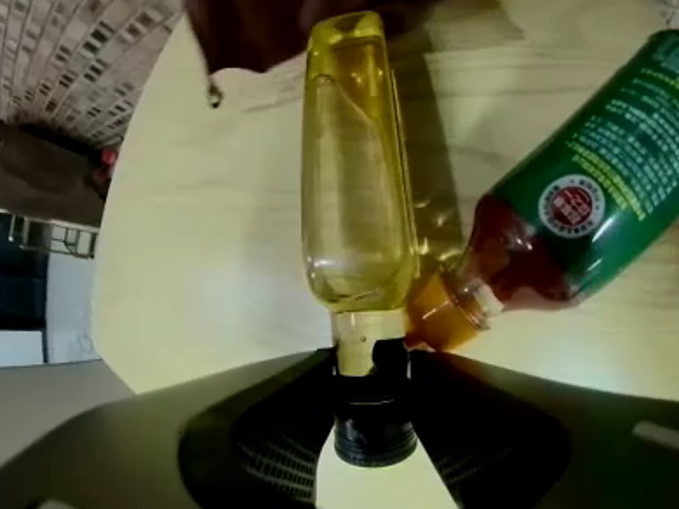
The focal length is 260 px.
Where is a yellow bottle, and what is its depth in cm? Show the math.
Position in the image: (356, 215)
Opposite edges: (302, 200), (406, 188)
Apparent span = sqrt((406 - 302)^2 + (200 - 188)^2) = 105 px
Real span: about 3.9 cm
Depth = focal length * real span / apparent span = 260 * 3.9 / 105 = 9.7 cm
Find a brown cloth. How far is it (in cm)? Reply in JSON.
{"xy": [239, 11], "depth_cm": 9.7}
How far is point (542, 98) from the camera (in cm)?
12.8
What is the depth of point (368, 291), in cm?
9.4
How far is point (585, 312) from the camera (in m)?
0.10
